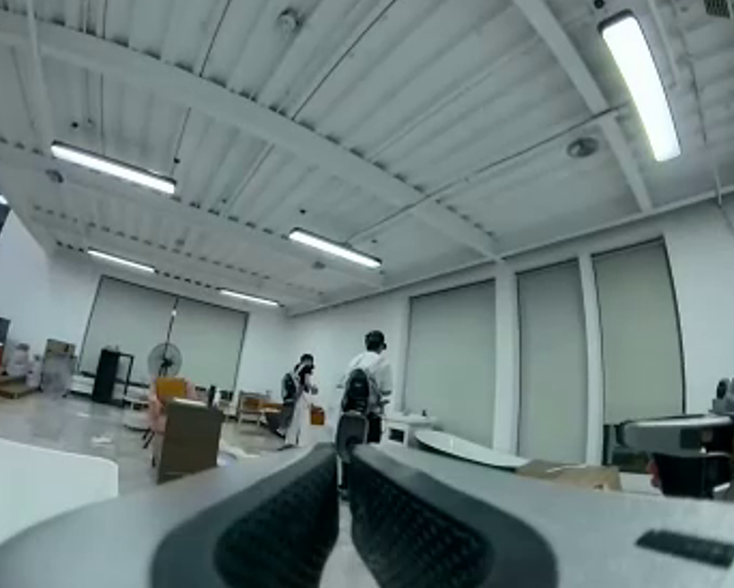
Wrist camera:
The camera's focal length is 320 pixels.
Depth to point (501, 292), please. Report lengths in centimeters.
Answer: About 393.0 cm from the camera.
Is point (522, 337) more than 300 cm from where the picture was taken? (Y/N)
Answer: Y.
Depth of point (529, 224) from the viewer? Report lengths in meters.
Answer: It's 3.430 m away.
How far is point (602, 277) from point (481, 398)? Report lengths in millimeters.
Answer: They're about 1950 mm apart.
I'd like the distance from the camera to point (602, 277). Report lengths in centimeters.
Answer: 310.5 cm or so.
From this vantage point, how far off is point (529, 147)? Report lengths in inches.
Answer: 86.2 in from the camera.
